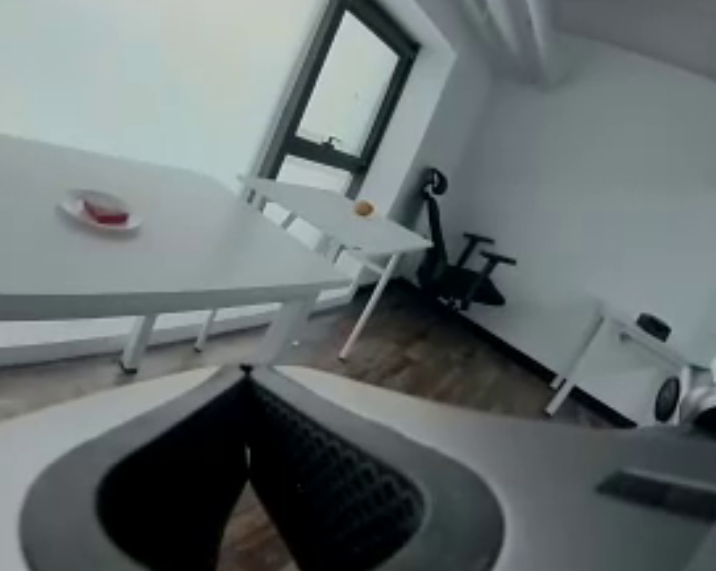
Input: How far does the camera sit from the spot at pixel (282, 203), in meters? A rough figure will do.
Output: 1.29 m.
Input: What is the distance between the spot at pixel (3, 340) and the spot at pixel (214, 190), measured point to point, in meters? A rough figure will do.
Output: 0.79 m.
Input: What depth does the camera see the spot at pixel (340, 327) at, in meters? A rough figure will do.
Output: 2.28 m.
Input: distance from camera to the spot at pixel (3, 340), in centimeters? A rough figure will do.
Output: 90 cm.
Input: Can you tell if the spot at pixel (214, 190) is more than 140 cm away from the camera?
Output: No.
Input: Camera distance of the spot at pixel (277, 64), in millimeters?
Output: 1499 mm.
